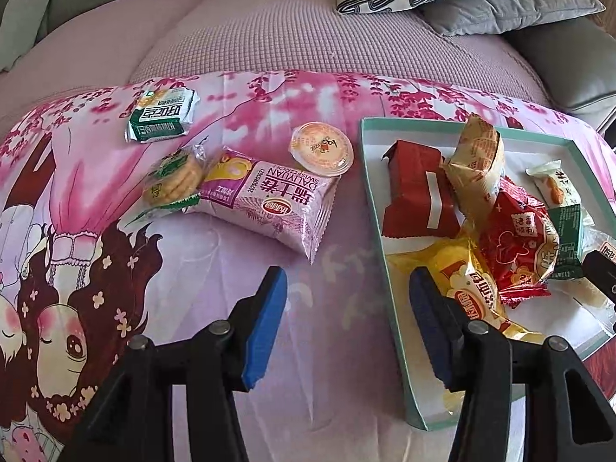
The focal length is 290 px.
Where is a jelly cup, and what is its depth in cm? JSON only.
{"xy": [322, 149], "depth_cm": 20.4}
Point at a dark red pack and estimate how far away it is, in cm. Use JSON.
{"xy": [417, 192], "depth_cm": 19.8}
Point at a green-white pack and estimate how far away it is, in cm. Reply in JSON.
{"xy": [162, 113], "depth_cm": 21.3}
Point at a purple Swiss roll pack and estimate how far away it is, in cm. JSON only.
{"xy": [273, 197], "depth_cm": 17.8}
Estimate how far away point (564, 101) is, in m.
0.39
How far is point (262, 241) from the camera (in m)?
0.19
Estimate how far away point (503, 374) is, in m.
0.05
